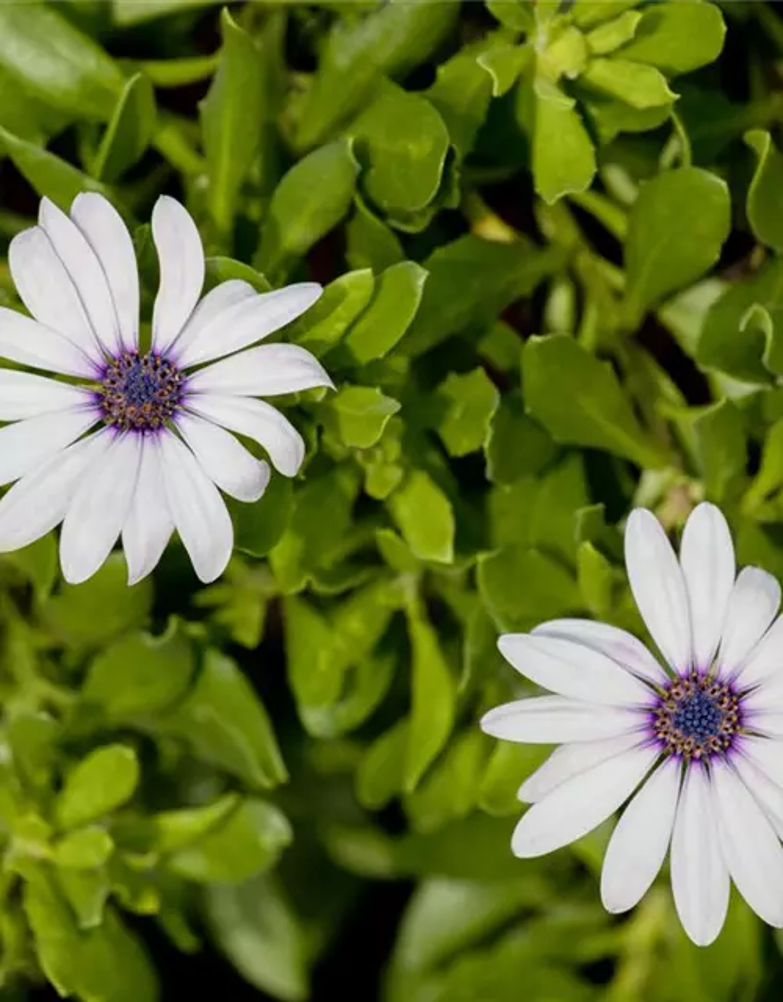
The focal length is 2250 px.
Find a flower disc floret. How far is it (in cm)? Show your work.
Pixel: (697, 717)
Edge pixels: (656, 736), (738, 697)
Size in the image = √((738 − 656)² + (736 − 697)²) = 91 px
Physical size ≈ 1.4 cm
Depth = focal length × physical size / size in the image = 2250 × 1.4 / 91 = 34.6 cm
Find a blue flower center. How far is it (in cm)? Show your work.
Pixel: (140, 392)
Edge pixels: (104, 414), (177, 370)
Size in the image = √((177 − 104)² + (414 − 370)²) = 85 px
Physical size ≈ 1.2 cm
Depth = focal length × physical size / size in the image = 2250 × 1.2 / 85 = 31.8 cm
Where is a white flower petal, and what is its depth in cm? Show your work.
Pixel: (699, 861)
Edge pixels: (692, 766), (703, 944)
Size in the image = √((703 − 692)² + (944 − 766)²) = 178 px
Physical size ≈ 2.6 cm
Depth = focal length × physical size / size in the image = 2250 × 2.6 / 178 = 32.9 cm
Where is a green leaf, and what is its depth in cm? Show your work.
Pixel: (232, 119)
Edge pixels: (221, 232), (227, 11)
Size in the image = √((227 − 221)² + (232 − 11)²) = 221 px
Physical size ≈ 3.6 cm
Depth = focal length × physical size / size in the image = 2250 × 3.6 / 221 = 36.7 cm
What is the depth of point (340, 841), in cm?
45.4
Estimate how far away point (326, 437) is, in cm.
34.9
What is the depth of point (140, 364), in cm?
32.7
